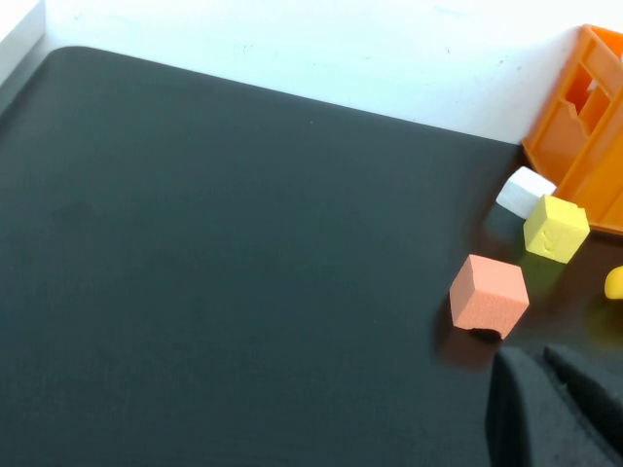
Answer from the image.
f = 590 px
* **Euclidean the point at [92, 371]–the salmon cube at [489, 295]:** 24 centimeters.
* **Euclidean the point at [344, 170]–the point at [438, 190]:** 9 centimeters.
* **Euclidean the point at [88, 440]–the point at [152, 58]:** 40 centimeters.
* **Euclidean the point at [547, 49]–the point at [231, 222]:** 36 centimeters.
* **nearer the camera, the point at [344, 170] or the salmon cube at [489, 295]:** The salmon cube at [489, 295].
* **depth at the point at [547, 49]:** 57 centimeters.
